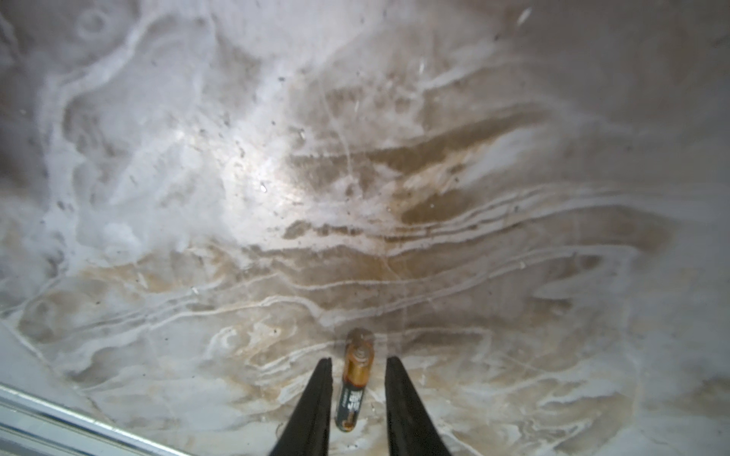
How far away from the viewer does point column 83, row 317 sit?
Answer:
10.4 centimeters
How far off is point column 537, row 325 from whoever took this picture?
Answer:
9.2 centimeters
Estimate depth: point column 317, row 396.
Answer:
7.4 centimeters
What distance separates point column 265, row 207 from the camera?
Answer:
7.8 centimeters
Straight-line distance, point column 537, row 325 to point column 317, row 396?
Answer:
7.9 centimeters
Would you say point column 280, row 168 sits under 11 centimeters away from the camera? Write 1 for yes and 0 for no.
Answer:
1
